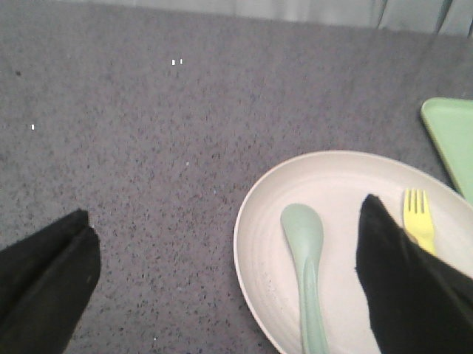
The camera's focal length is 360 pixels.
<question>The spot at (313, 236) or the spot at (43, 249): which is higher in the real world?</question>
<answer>The spot at (43, 249) is higher.</answer>
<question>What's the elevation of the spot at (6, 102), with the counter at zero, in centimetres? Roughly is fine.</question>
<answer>It's 0 cm up.</answer>
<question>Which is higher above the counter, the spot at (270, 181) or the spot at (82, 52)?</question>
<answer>It's the spot at (270, 181).</answer>
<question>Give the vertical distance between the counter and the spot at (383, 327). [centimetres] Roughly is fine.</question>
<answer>Its height is 19 cm.</answer>
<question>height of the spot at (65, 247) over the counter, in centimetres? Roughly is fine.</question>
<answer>Its height is 21 cm.</answer>
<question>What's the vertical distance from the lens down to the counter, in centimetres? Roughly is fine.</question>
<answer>The camera is at 28 cm.</answer>
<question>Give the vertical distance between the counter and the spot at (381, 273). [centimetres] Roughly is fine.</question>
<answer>It's 20 cm up.</answer>
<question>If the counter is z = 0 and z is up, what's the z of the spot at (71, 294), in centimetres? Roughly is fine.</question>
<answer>It's 20 cm up.</answer>
